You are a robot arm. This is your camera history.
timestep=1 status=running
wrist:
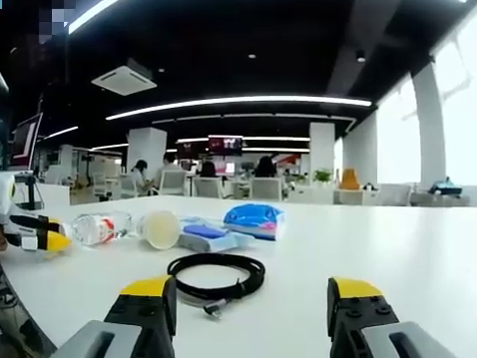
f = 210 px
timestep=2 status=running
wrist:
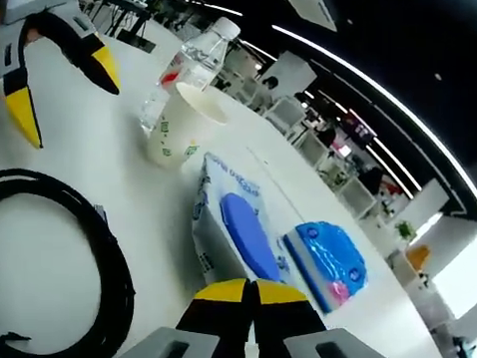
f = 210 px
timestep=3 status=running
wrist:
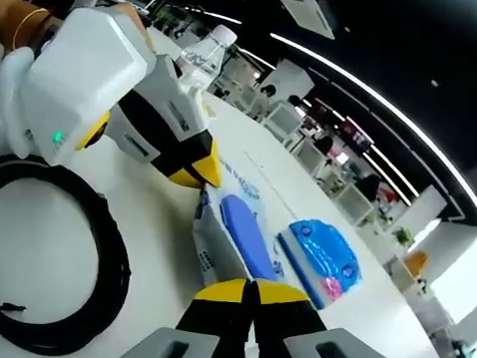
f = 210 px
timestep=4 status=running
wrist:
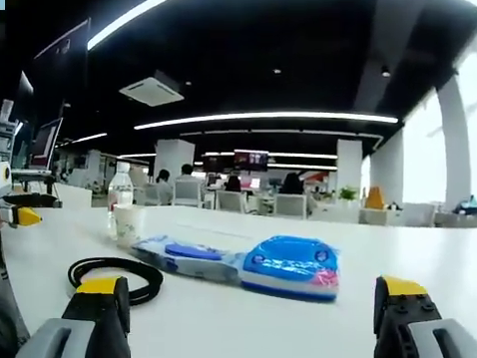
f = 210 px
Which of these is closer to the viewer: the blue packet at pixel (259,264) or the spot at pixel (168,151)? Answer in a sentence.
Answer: When the blue packet at pixel (259,264) and the spot at pixel (168,151) are compared by distance to the camera, the closer is the blue packet at pixel (259,264).
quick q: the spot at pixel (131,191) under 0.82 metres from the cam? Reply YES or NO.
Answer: YES
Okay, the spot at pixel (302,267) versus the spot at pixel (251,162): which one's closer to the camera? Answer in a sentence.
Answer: Between the spot at pixel (302,267) and the spot at pixel (251,162), the one that comes first in depth is the spot at pixel (302,267).
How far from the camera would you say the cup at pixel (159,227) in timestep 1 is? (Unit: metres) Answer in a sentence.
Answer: The depth of the cup at pixel (159,227) in timestep 1 is 0.38 metres.
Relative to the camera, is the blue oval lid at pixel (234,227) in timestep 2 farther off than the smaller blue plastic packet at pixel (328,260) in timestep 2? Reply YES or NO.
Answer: NO
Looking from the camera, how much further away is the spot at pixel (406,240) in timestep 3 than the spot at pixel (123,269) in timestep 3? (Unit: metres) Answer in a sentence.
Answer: From the viewpoint, the spot at pixel (406,240) in timestep 3 is farther than the spot at pixel (123,269) in timestep 3 by approximately 2.30 metres.
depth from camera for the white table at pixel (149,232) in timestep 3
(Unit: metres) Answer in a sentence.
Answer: In camera coordinates, the white table at pixel (149,232) in timestep 3 has a depth of 0.17 metres.
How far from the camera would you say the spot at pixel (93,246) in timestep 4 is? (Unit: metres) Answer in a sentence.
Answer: The estimated depth of the spot at pixel (93,246) in timestep 4 from the camera is 0.35 metres.
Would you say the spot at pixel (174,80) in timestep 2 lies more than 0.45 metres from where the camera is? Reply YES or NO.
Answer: NO
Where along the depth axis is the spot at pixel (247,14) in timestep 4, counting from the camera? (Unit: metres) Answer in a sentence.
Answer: The camera sees the spot at pixel (247,14) in timestep 4 at a depth of 1.96 metres.
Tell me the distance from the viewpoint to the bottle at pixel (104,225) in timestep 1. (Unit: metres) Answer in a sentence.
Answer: The photo places the bottle at pixel (104,225) in timestep 1 at a depth of 0.37 metres.
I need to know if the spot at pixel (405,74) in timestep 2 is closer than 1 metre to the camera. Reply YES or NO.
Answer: NO
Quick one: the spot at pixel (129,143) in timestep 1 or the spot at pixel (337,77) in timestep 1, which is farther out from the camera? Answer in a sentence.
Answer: Comparing how far the spot at pixel (337,77) in timestep 1 and the spot at pixel (129,143) in timestep 1 are from the camera, the farther is the spot at pixel (129,143) in timestep 1.
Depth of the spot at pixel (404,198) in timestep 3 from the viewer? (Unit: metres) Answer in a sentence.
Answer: The depth of the spot at pixel (404,198) in timestep 3 is 3.91 metres.
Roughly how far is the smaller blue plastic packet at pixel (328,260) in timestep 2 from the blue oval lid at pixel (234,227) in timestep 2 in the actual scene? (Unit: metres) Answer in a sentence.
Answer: The blue oval lid at pixel (234,227) in timestep 2 lies at a distance from the smaller blue plastic packet at pixel (328,260) in timestep 2 of about 0.17 metres.
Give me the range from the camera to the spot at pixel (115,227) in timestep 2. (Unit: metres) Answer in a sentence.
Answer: The scene depth at the spot at pixel (115,227) in timestep 2 is 0.14 metres.
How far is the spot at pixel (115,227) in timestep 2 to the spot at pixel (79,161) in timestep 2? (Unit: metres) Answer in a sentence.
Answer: Taking depth into account, the spot at pixel (115,227) in timestep 2 and the spot at pixel (79,161) in timestep 2 are 0.08 metres apart.
